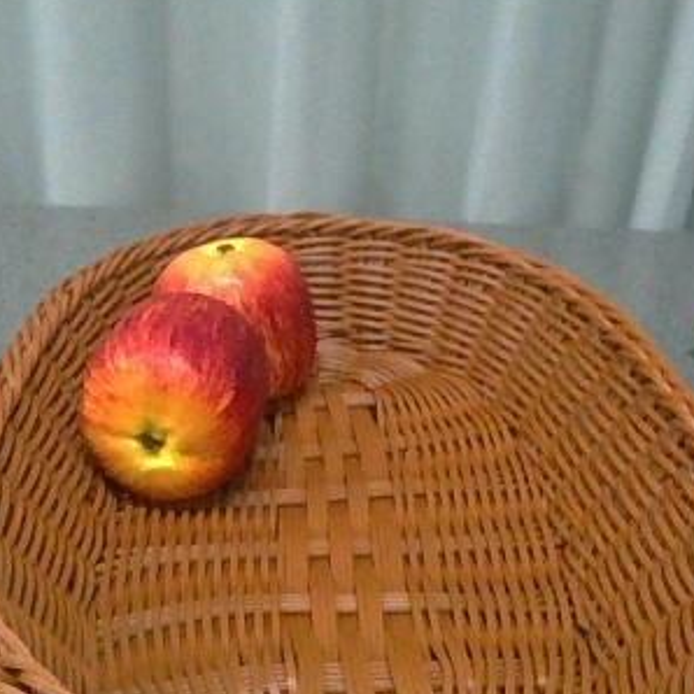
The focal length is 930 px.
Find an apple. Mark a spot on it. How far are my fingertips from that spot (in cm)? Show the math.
Where the fingertips would meet: pixel (324, 586), depth: about 10.2 cm
Apple: pixel (175, 378), depth: about 31.1 cm
Forward = object depth - fingertip depth = 31.1 - 10.2 = 20.9 cm
Right of the fingertips: about -3.1 cm
Down from the fingertips: about -2.6 cm
Distance = sqrt(forward^2 + right^2 + down^2) = sqrt(20.9^2 + (-3.1)^2 + (-2.6)^2) = 21.3 cm
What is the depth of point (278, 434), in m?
0.38
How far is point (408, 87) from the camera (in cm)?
65.3
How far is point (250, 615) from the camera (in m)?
0.29
